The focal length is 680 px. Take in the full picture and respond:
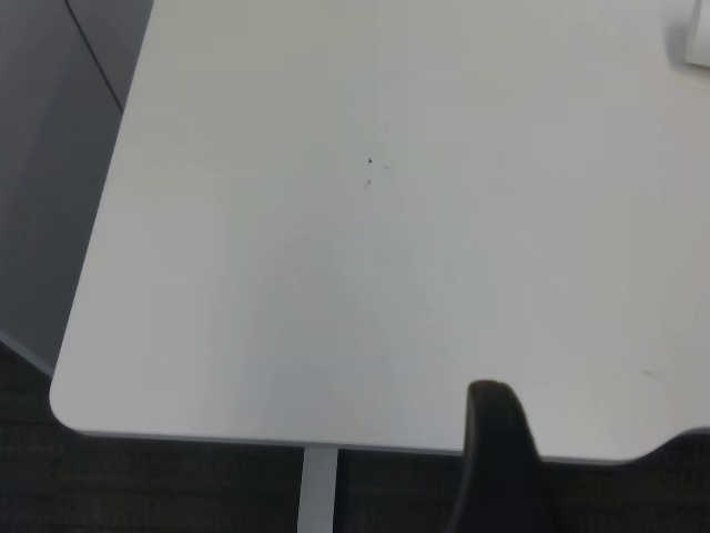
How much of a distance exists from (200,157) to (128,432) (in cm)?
23.2

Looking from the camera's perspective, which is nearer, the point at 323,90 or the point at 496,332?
the point at 496,332

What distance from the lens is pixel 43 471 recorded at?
130.6 centimetres

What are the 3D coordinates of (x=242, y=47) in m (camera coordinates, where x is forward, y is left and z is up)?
(0.625, 0.110, 0.208)

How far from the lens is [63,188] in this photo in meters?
0.819

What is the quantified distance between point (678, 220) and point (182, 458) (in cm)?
104.9

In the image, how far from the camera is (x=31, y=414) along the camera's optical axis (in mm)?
1359

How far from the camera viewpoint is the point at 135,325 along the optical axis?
50.7cm

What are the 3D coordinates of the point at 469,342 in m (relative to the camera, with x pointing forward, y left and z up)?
(0.491, -0.078, -0.049)

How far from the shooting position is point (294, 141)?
576mm

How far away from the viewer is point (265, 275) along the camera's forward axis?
521 mm

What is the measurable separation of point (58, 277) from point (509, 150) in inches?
22.44

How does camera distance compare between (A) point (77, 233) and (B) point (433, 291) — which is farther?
(A) point (77, 233)

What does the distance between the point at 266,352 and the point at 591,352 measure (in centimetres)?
23.2

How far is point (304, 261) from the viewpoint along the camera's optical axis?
0.526m

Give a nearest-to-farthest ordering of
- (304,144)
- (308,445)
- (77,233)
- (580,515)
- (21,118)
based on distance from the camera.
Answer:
(308,445)
(304,144)
(21,118)
(77,233)
(580,515)

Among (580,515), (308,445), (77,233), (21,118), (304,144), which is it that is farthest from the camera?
(580,515)

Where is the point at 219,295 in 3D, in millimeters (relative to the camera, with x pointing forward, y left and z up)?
(515, 109, -16)

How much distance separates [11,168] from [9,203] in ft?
0.124

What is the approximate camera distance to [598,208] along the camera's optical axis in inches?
21.11

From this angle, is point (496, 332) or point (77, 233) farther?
point (77, 233)

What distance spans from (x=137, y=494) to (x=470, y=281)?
39.47 inches

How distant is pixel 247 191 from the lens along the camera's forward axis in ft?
1.824
